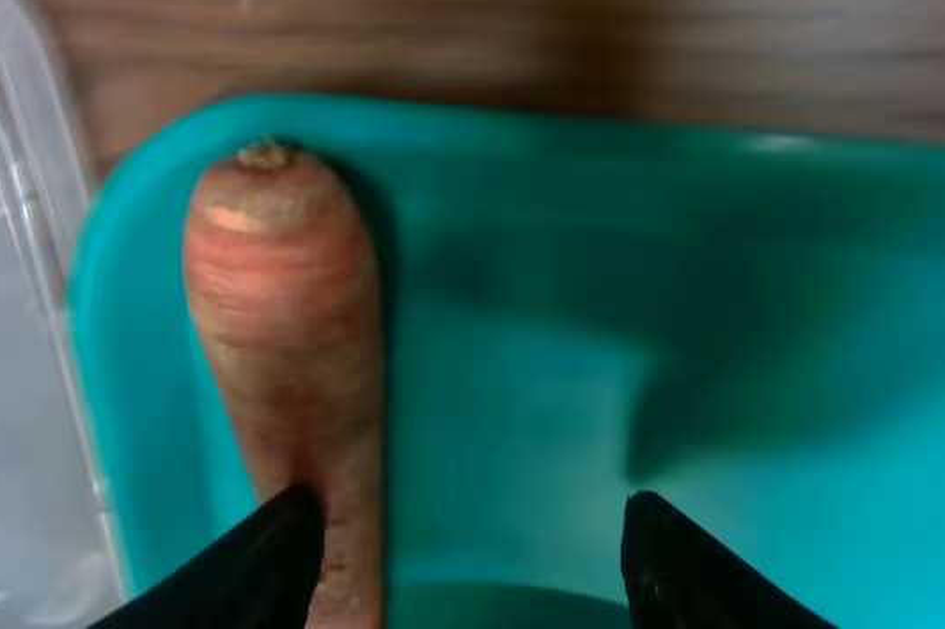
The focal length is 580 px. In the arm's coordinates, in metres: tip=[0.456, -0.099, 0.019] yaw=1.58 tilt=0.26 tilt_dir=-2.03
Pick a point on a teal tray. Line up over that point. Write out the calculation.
Teal tray: at (706, 310)
Going straight down, the gripper lands at: (489, 460)
Offset right in the picture ≈ 0.034 m
Offset up in the picture ≈ 0.034 m
Picture right, in the arm's axes = (cos(yaw), sin(yaw)) = (cos(1.58), sin(1.58)) = (-0.009, 1.000)
Picture up, in the arm's axes = (-sin(yaw), cos(yaw)) = (-1.000, -0.009)
Move = offset right * picture right + offset up * picture up = 0.034 * (-0.009, 1.000) + 0.034 * (-1.000, -0.009) = (-0.034, 0.034) m
New position = tip + move = (0.456, -0.099) + (-0.034, 0.034) = (0.422, -0.065) m
Distance to move = sqrt((-0.034)^2 + 0.034^2) = 0.048 m
Lined up to begin with (within 0.02 m)? 0.048 >= 0.02, so no
